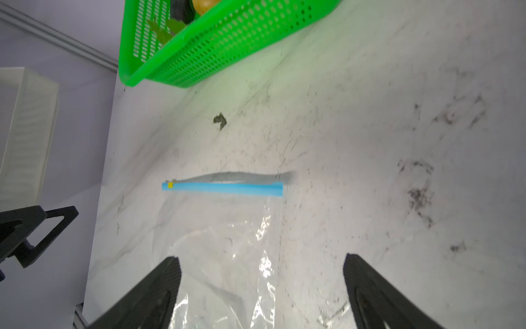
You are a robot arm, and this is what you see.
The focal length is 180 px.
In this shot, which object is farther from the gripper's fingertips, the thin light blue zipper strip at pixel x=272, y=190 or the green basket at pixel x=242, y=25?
the green basket
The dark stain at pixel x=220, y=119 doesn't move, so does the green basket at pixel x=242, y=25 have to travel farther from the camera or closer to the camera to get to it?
farther
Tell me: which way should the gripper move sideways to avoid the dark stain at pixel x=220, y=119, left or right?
right
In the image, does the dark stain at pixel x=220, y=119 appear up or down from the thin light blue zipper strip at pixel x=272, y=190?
up
